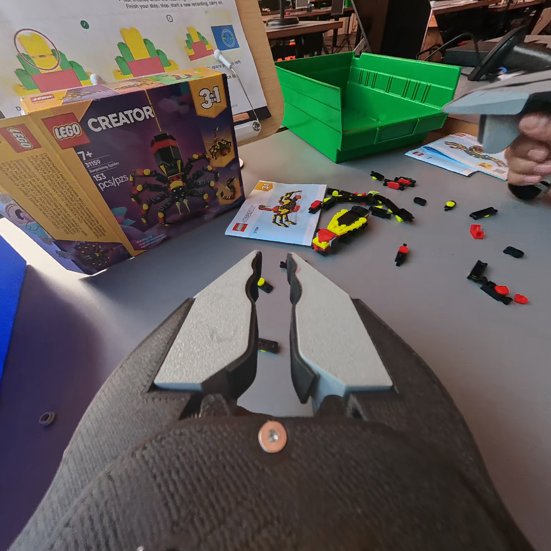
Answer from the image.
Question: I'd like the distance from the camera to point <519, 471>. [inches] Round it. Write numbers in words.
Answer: five inches

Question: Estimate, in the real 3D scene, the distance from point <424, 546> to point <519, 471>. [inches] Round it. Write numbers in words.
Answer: six inches

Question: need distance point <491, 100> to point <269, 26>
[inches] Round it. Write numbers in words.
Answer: eighty-nine inches

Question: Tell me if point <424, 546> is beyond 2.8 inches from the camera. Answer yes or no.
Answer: no

